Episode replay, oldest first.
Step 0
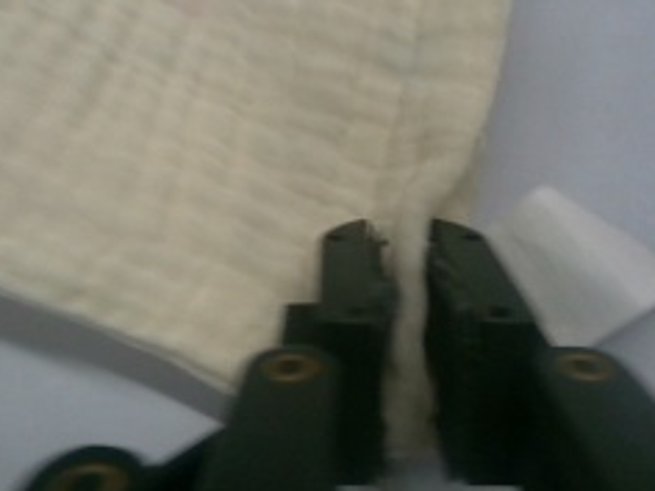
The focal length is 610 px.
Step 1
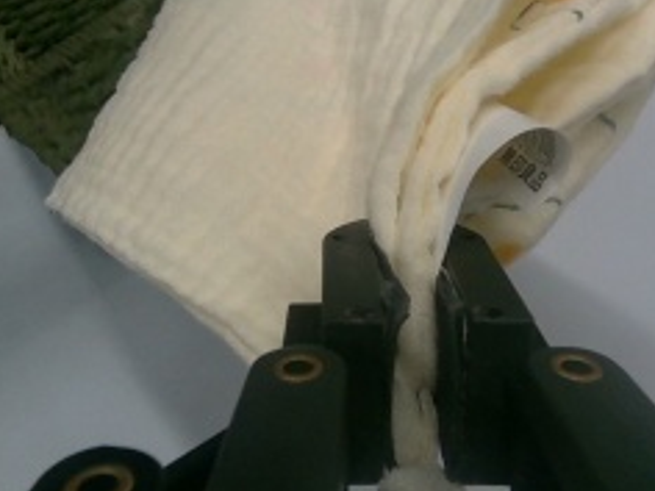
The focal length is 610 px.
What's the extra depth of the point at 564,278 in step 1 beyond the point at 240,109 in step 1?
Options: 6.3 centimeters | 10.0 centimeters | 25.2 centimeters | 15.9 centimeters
10.0 centimeters

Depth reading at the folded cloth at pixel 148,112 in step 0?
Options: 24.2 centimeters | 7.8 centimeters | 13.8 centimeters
13.8 centimeters

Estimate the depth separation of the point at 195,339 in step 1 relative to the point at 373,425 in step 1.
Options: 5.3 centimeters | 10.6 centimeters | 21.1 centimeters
21.1 centimeters

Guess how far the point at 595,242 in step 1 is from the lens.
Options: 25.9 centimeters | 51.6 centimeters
25.9 centimeters

